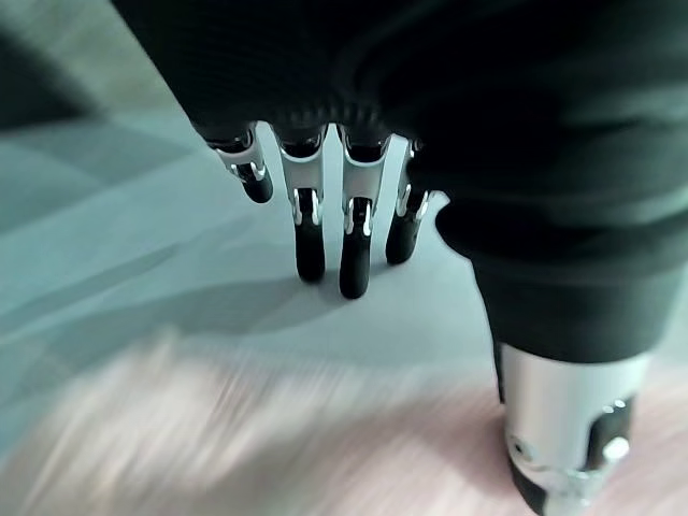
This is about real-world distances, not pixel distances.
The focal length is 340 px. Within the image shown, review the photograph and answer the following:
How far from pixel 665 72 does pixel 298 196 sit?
0.432 ft

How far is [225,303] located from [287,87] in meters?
0.160

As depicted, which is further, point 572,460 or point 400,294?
point 400,294

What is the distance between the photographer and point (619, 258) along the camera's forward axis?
0.056 meters

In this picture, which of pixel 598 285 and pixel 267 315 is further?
pixel 267 315

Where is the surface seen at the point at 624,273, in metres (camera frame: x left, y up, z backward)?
(-0.046, 0.001, -0.057)

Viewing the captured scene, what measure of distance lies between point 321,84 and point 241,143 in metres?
0.067

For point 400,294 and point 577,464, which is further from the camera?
point 400,294

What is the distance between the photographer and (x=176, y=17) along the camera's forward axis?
0.204ft

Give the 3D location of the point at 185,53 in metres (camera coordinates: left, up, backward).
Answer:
(0.033, 0.045, -0.068)

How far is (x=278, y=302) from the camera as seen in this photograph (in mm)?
200

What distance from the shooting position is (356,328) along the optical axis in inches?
7.49

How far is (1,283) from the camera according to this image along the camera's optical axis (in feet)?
0.768

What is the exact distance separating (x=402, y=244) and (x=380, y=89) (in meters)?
0.123

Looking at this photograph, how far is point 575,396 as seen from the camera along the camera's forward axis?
0.091m

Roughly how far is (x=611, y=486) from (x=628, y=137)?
177 mm

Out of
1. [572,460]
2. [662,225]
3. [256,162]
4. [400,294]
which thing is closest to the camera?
[662,225]

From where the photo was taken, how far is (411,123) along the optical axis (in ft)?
0.207

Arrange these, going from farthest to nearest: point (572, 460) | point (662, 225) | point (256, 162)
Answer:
point (256, 162) > point (572, 460) > point (662, 225)

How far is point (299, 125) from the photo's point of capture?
8.2cm

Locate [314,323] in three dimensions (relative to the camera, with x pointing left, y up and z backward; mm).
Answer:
(21, -26, -194)

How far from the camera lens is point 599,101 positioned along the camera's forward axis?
0.045 m

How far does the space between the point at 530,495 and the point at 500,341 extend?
0.078 meters
